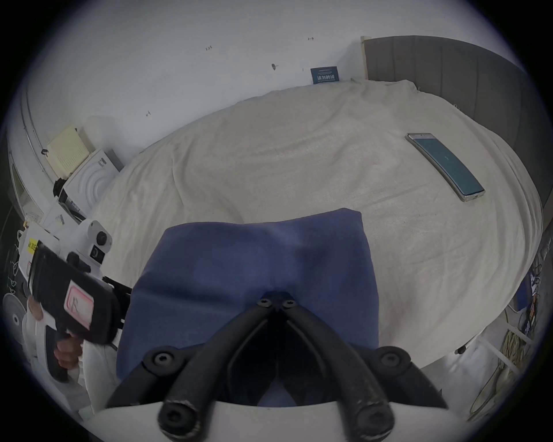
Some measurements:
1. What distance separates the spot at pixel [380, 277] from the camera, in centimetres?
11 centimetres
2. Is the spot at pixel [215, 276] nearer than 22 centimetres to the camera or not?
yes
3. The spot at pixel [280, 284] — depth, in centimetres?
12 centimetres
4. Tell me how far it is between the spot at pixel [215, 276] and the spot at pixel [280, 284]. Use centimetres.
6 centimetres
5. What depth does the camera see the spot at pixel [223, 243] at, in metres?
0.15 metres
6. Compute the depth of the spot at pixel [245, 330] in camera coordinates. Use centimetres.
6 centimetres
